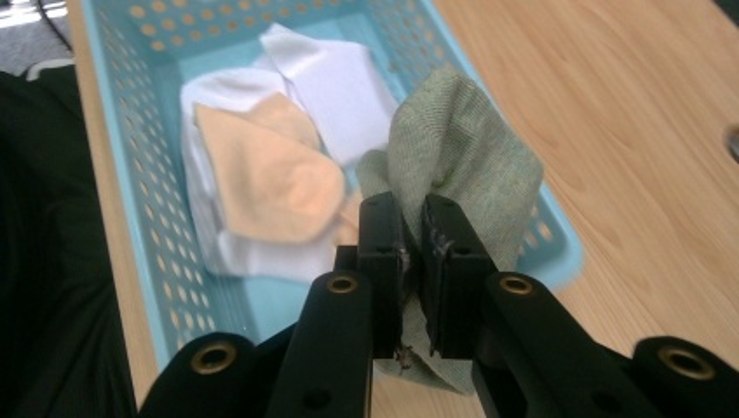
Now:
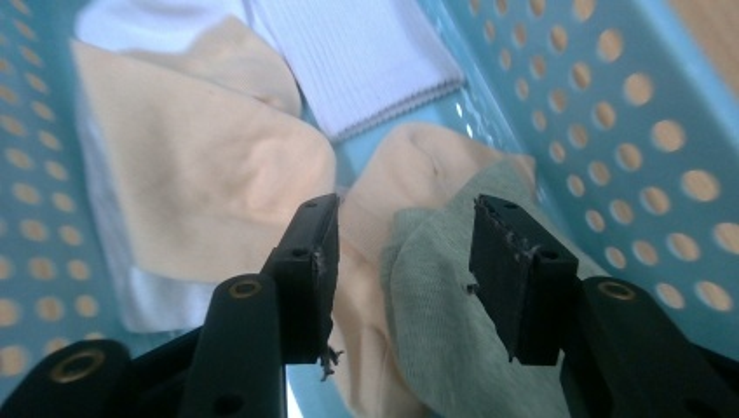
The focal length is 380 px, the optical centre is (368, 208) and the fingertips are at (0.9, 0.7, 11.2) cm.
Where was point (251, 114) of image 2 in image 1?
[295, 149]
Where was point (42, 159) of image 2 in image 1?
[167, 170]
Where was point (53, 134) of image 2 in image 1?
[168, 156]
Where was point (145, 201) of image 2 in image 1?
[235, 194]
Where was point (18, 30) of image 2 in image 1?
[148, 93]
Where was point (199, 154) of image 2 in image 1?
[263, 170]
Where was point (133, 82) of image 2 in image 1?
[228, 127]
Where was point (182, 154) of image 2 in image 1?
[254, 170]
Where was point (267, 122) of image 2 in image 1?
[304, 155]
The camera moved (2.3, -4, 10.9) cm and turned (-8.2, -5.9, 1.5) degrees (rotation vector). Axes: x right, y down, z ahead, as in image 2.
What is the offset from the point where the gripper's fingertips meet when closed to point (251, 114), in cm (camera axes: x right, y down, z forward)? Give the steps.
Same point in image 1: (295, 149)
Lens distortion: small
With the camera's turn undone = (295, 149) rotated by (8.2, 5.9, -1.5) degrees = (331, 94)
Parallax in x = 331 − 251 = 80 px
Pixels from centre = 331 − 368 = -37 px
Depth = (focal length × move right − pixels from centre × move ahead) ÷ parallax = (380 × 2.3 − (-37) × 10.9) ÷ 80 = (874 − (-403.3)) ÷ 80 = 1277.3 ÷ 80 = 16.0 cm
Right of the camera = (x − centre x) × depth ÷ focal length = (251 − 368) × 16.0 ÷ 380 = -4.9 cm
Down from the camera = (y − centre y) × depth ÷ focal length = (114 − 208) × 16.0 ÷ 380 = -4.0 cm
Offset = (right, down, depth) − fingertips = (-4.9, -4.0, 16.0) − (0.9, 0.7, 11.2) = (-5.8, -4.7, 4.8) cm
Would closing now pinch that exact spot? no
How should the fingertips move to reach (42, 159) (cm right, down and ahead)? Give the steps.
Same point in image 1: (167, 170)
Lens distortion: small
With the camera's turn undone = (167, 170) rotated by (8.2, 5.9, -1.5) degrees = (209, 122)
Parallax in x = 209 − 42 = 167 px
Pixels from centre = 209 − 368 = -159 px
Depth = (focal length × move right − pixels from centre × move ahead) ÷ parallax = (380 × 2.3 − (-159) × 10.9) ÷ 167 = (874 − (-1733.1)) ÷ 167 = 2607.1 ÷ 167 = 15.6 cm
Right of the camera = (x − centre x) × depth ÷ focal length = (42 − 368) × 15.6 ÷ 380 = -13.4 cm
Down from the camera = (y − centre y) × depth ÷ focal length = (159 − 208) × 15.6 ÷ 380 = -2.0 cm
Offset = (right, down, depth) − fingertips = (-13.4, -2.0, 15.6) − (0.9, 0.7, 11.2) = (-14.3, -2.7, 4.4) cm
Would closing now pinch that exact spot? no
